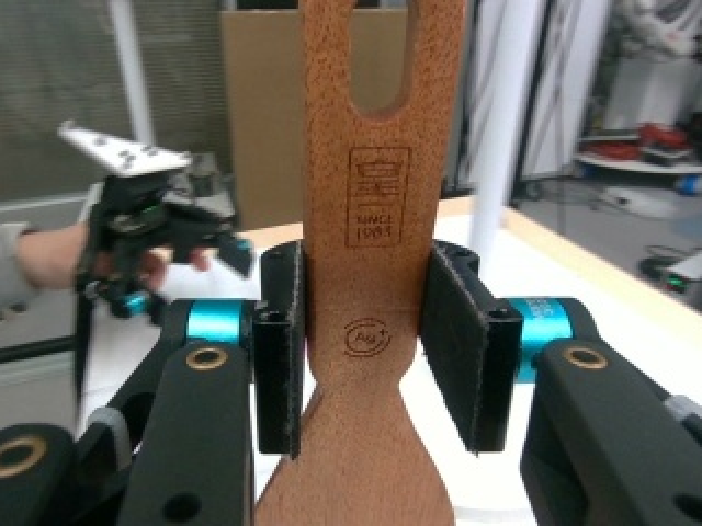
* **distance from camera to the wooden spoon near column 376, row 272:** 0.3 ft
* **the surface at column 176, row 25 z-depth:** 7.0 ft
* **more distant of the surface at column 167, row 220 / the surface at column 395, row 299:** The surface at column 167, row 220
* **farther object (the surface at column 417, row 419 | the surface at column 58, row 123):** The surface at column 58, row 123
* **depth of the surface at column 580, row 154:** 8.9 ft
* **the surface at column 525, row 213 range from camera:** 7.8 ft
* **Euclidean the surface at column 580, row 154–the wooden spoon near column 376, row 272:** 9.8 ft
